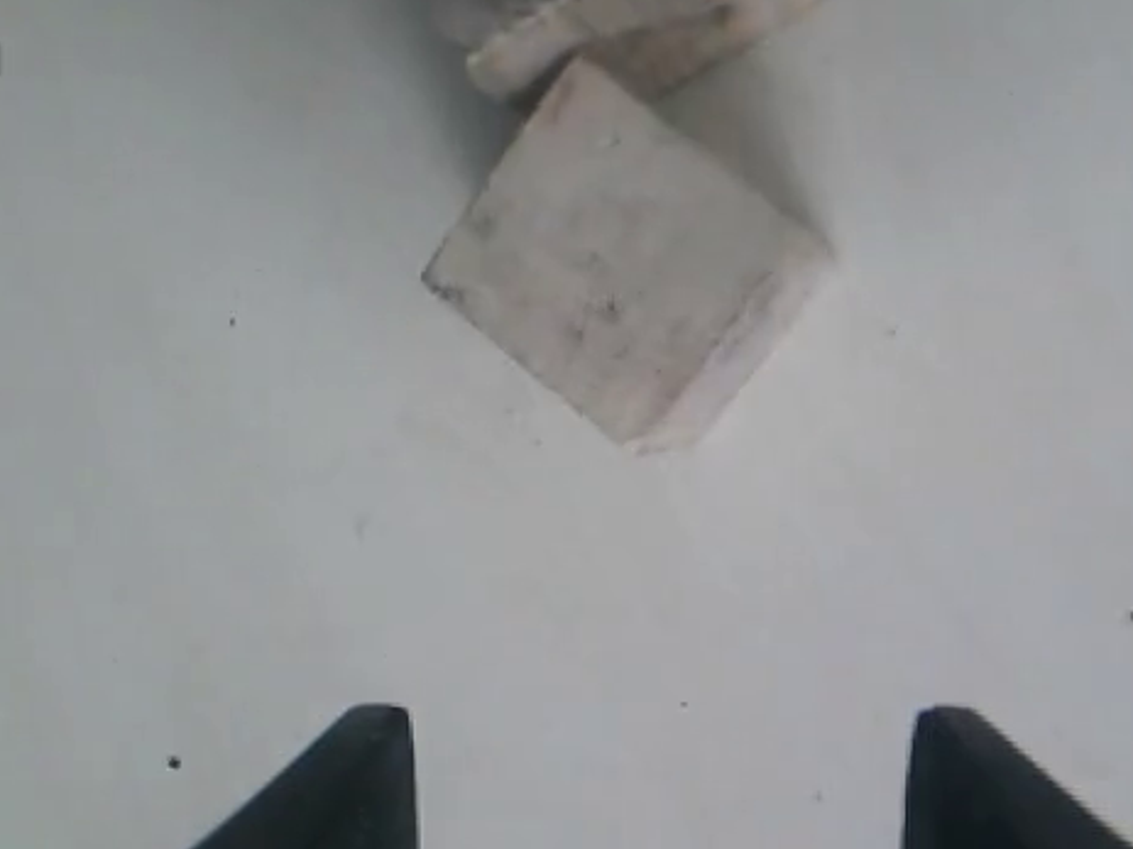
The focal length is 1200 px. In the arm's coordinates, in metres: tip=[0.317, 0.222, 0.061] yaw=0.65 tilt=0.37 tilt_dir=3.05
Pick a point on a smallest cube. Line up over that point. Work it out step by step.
Smallest cube: pixel (615, 260)
Where the gripper would land: (780, 609)
Gap right in the image ≈ -0.016 m
Gap up in the image ≈ 0.053 m
Image right, in the arm's axes = (cos(yaw), sin(yaw)) = (cos(0.65), sin(0.65)) = (0.796, 0.605)
Image up, in the arm's axes = (-sin(yaw), cos(yaw)) = (-0.605, 0.796)
Move = gap right × image right + gap up × image up = -0.016 × (0.796, 0.605) + 0.053 × (-0.605, 0.796) = (-0.045, 0.033) m
New position = tip + move = (0.317, 0.222) + (-0.045, 0.033) = (0.272, 0.255) m
Distance to move = √((-0.045)² + 0.033²) = 0.056 m
Lined up before the move (within 0.02 m)? 0.056 ≥ 0.02, so no
